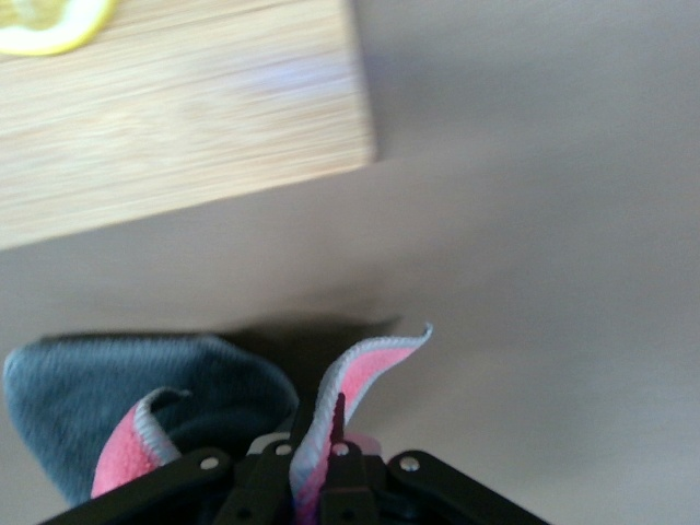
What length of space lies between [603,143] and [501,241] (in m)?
0.055

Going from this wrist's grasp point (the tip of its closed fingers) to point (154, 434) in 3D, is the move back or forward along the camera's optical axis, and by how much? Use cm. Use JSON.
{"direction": "back", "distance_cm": 2.4}

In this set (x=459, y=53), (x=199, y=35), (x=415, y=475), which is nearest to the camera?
(x=415, y=475)

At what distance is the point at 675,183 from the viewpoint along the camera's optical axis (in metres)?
0.178

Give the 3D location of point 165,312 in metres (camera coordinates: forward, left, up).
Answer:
(0.178, 0.079, -0.020)

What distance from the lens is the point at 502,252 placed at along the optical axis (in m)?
0.183

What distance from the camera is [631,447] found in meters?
0.242

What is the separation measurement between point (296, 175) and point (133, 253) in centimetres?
7.4

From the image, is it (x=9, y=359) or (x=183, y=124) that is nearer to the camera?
(x=183, y=124)

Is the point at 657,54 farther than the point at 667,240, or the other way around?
the point at 667,240

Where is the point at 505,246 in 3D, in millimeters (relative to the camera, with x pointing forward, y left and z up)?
(182, -66, 8)

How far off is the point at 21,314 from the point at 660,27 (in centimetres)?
27.0

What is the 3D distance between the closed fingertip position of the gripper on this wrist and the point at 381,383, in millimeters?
48

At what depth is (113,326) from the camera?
0.586 ft

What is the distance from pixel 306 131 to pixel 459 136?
0.059m

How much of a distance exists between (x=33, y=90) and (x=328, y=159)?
9.3 centimetres

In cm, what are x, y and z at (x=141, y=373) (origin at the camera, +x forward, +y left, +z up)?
(18.3, 9.2, -4.7)

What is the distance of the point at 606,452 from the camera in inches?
9.50

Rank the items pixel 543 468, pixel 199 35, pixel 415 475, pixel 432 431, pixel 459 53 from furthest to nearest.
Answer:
pixel 543 468
pixel 432 431
pixel 459 53
pixel 199 35
pixel 415 475

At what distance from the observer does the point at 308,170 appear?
0.490 feet

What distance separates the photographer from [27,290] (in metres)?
0.168

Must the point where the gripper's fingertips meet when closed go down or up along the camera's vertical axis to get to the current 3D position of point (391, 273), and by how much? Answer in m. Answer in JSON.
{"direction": "up", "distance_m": 0.056}

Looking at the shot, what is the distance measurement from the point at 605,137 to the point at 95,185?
191 mm

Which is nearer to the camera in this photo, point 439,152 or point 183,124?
point 183,124

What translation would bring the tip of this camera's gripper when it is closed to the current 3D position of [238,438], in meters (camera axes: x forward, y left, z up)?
(0.023, 0.040, -0.017)

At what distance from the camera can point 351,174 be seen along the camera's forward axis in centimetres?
16.3

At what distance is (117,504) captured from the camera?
0.309 ft
